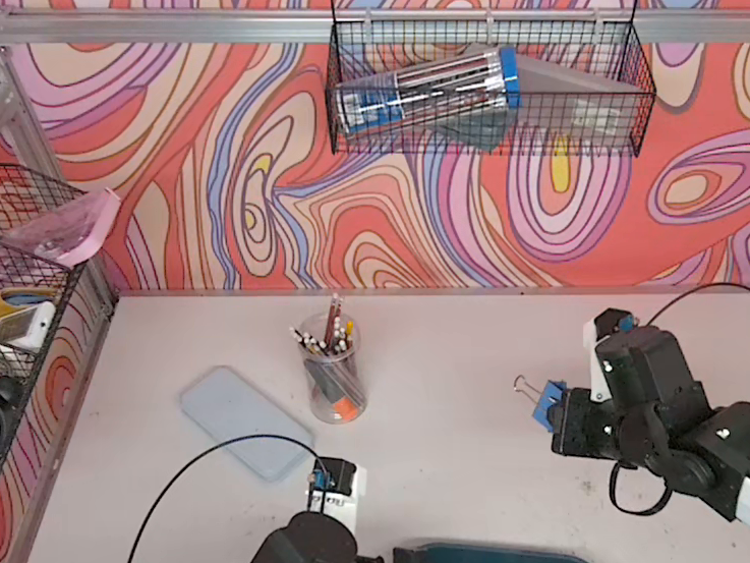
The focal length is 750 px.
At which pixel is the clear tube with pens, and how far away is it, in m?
(474, 86), 0.797 m
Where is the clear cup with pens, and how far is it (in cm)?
(328, 347), 94.5 cm
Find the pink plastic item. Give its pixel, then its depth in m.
(70, 233), 0.786 m
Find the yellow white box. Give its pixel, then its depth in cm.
(24, 318), 75.4 cm
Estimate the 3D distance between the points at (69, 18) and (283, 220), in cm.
38.3
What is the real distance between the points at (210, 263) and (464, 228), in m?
0.418
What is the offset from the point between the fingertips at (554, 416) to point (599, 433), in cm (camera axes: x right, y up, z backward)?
2.1, -0.6, 12.9
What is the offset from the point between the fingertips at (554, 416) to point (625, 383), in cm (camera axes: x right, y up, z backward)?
2.5, 4.2, 20.1
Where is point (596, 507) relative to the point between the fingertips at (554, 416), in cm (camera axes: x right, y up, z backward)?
8.3, -13.0, -15.7
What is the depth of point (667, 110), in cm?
103.4
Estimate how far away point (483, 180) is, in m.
1.112
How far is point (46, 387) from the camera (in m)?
1.090
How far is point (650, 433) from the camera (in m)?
0.597
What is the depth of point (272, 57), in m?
0.966
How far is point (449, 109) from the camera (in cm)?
81.3
